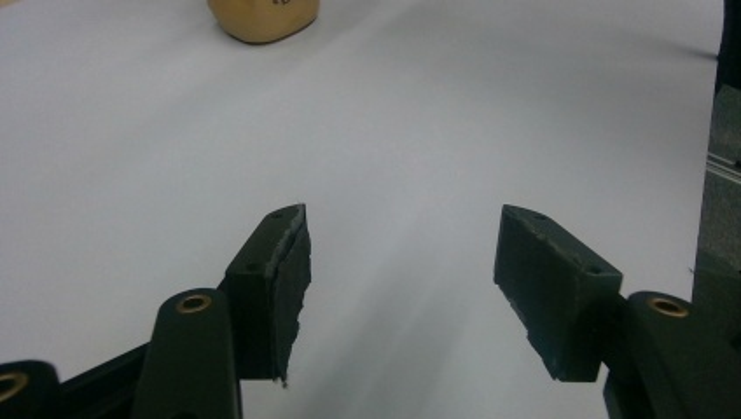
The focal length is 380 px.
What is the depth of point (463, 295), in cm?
18.5
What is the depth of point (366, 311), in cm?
17.7
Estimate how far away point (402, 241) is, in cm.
20.0
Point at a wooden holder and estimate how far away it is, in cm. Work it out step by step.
Position in the image: (264, 20)
Edges: (217, 22), (311, 22)
Span in the image = 311 − 217 = 94 px
Real span ≈ 7.1 cm
Depth = focal length × real span / span in the image = 380 × 7.1 / 94 = 28.7 cm
